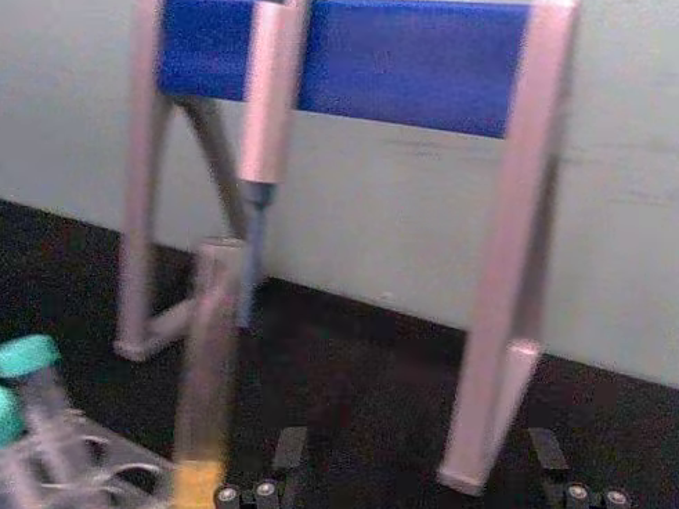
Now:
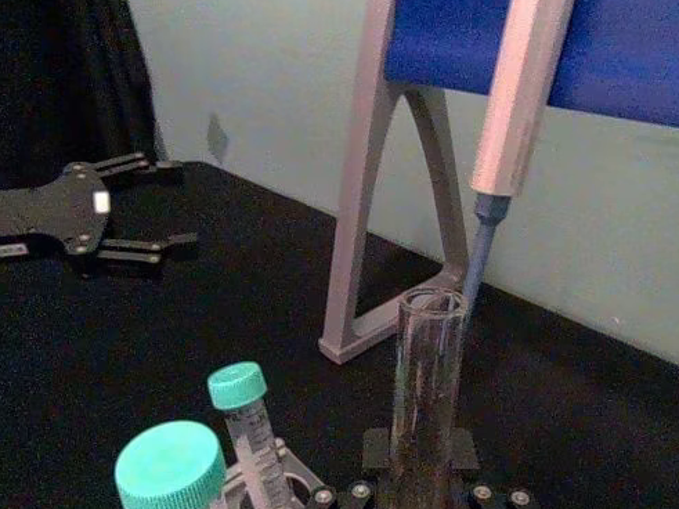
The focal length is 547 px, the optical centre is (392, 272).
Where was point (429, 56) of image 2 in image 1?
[196, 70]
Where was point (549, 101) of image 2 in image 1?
[298, 105]
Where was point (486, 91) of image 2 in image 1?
[244, 98]
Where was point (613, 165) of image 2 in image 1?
[368, 164]
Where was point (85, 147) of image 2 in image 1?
out of view
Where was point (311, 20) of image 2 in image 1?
[80, 36]
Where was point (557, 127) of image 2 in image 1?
[321, 135]
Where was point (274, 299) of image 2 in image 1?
[62, 314]
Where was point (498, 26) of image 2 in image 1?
[252, 46]
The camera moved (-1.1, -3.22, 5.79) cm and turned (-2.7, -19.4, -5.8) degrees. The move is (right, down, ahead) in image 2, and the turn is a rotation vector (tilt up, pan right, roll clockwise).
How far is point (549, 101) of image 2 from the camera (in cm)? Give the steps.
Same point in image 1: (298, 105)
Lens distortion: small
Without the rotation = (298, 105) rotated by (2.7, 19.4, 5.8) degrees = (504, 76)
Disparity in x = 504 - 549 = -45 px
Pixels from centre = 504 - 392 = 112 px
Depth = (focal length * move right - pixels from centre * move ahead) / disparity = (547 * (-1.1) - 112 * 5.79) / (-45) = (-601.7 - 648.48) / (-45) = -1250.18 / (-45) = 27.8 cm
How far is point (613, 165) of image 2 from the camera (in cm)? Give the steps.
Same point in image 1: (368, 164)
Lens distortion: small
Without the rotation = (368, 164) rotated by (2.7, 19.4, 5.8) degrees = (572, 139)
Disparity in x = 572 - 613 = -41 px
Pixels from centre = 572 - 392 = 180 px
Depth = (focal length * move right - pixels from centre * move ahead) / disparity = (547 * (-1.1) - 180 * 5.79) / (-41) = (-601.7 - 1042.2) / (-41) = -1643.9 / (-41) = 40.1 cm
